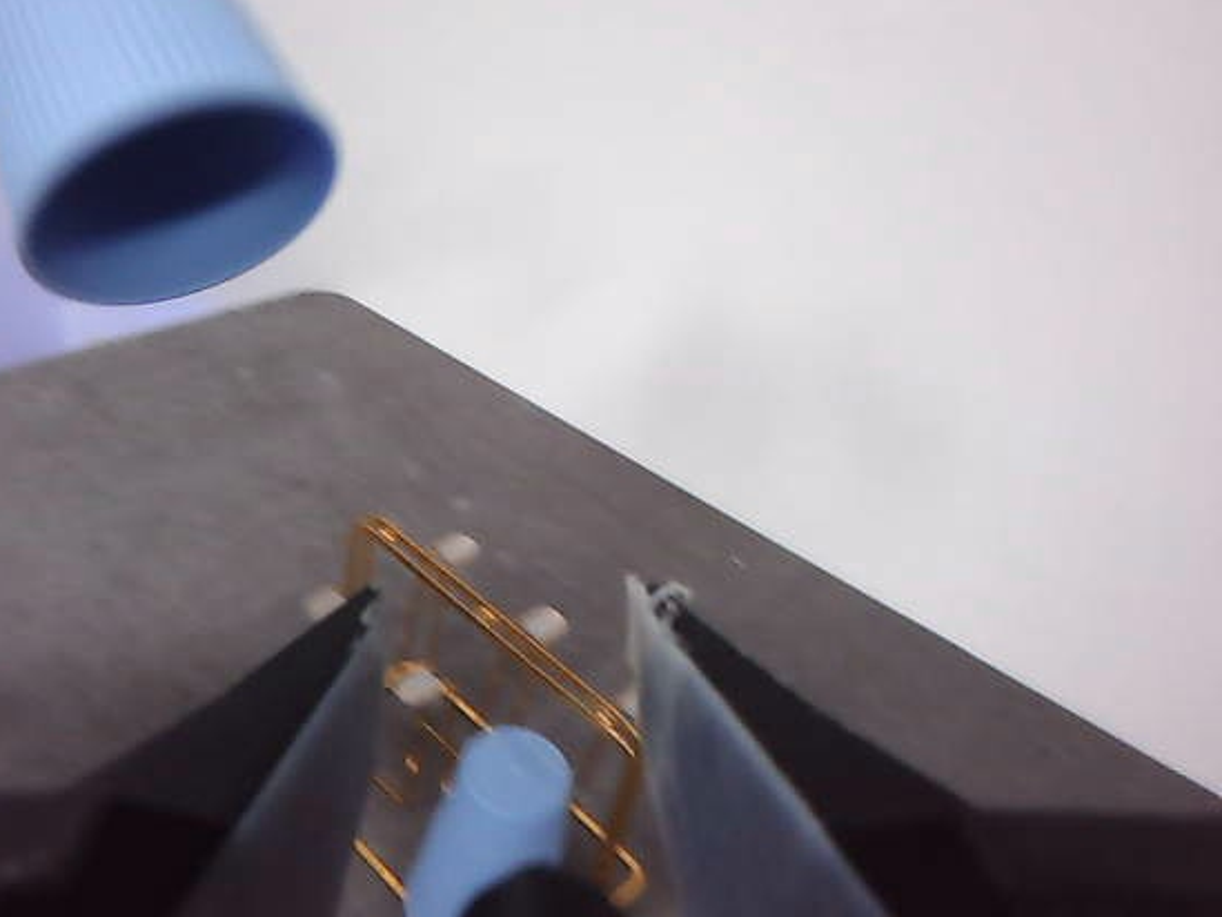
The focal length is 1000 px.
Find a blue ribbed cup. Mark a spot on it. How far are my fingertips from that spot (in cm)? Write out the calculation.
Where the fingertips would meet: pixel (535, 658), depth ≈ 12.3 cm
Blue ribbed cup: pixel (165, 159), depth ≈ 26.1 cm
Forward = object depth − fingertip depth = 26.1 − 12.3 = 13.8 cm
Right of the fingertips ≈ -9.4 cm
Down from the fingertips ≈ -9.7 cm
Distance = √(forward² + right² + down²) = √(13.8² + (-9.4)² + (-9.7)²) = 19.3 cm
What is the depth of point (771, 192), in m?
0.859
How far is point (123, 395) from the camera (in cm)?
96.2
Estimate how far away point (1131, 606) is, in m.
0.776
